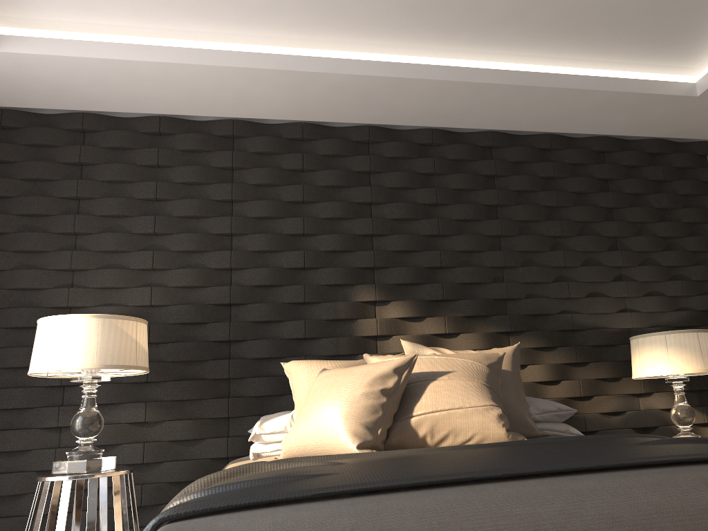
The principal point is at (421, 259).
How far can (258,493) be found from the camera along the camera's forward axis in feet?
4.66

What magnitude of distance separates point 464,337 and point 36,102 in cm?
267

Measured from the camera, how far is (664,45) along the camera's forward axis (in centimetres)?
341

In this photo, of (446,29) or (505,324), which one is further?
(505,324)

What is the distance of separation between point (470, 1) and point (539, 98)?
0.81 metres

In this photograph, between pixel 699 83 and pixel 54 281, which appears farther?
pixel 699 83

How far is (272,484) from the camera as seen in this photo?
4.98ft

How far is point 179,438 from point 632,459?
235cm

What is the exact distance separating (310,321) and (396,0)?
5.64ft

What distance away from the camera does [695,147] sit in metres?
4.25

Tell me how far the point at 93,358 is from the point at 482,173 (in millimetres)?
2396

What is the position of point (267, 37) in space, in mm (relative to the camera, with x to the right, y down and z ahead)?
(-788, -1144, 3136)

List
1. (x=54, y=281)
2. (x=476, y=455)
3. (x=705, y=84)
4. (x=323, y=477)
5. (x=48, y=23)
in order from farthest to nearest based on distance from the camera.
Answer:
(x=705, y=84)
(x=54, y=281)
(x=48, y=23)
(x=476, y=455)
(x=323, y=477)

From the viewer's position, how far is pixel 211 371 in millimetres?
3204

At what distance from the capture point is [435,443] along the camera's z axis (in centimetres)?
233

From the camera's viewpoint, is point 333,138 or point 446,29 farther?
point 333,138

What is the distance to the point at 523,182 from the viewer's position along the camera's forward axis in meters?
3.86

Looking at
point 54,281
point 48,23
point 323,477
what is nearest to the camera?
point 323,477

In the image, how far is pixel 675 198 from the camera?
4097 mm

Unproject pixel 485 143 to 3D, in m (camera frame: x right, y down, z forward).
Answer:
(0.42, -0.74, 3.89)

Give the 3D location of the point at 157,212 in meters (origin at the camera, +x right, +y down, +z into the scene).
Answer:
(-1.46, -0.26, 3.38)

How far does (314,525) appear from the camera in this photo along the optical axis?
1.24m

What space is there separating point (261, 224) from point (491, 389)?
1717 mm
